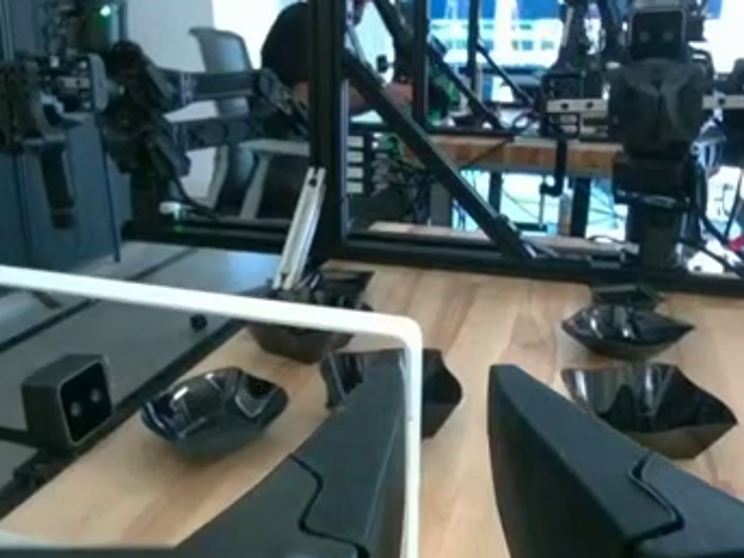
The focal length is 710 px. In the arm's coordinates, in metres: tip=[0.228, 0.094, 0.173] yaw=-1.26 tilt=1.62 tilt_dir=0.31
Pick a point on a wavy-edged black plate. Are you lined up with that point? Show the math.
Wavy-edged black plate: pixel (213, 414)
Where the gripper would land if lowered vertically: below the image
Offset right in the image ≈ -0.129 m
Offset up in the image ≈ 0.290 m
Image right, in the arm's axes = (cos(yaw), sin(yaw)) = (cos(-1.26), sin(-1.26)) = (0.306, -0.952)
Image up, in the arm's axes = (-sin(yaw), cos(yaw)) = (0.952, 0.306)
Move = offset right × image right + offset up × image up = -0.129 × (0.306, -0.952) + 0.290 × (0.952, 0.306) = (0.237, 0.212) m
New position = tip + move = (0.228, 0.094) + (0.237, 0.212) = (0.465, 0.306) m
Distance to move = √(0.237² + 0.212²) = 0.318 m
Lined up (within 0.02 m)? 0.318 ≥ 0.02, so no
